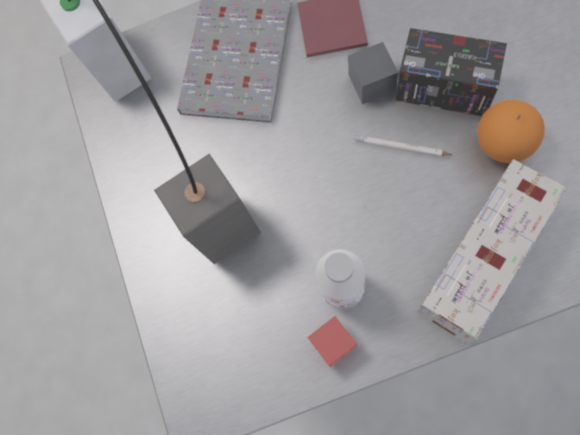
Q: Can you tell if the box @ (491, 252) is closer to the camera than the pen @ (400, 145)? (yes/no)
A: Yes.
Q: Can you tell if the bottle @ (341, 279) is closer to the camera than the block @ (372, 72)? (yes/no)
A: Yes.
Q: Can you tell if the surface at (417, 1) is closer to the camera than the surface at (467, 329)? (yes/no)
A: No.
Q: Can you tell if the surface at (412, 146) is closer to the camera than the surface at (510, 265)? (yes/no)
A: No.
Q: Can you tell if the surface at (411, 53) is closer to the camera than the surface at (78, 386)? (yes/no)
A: Yes.
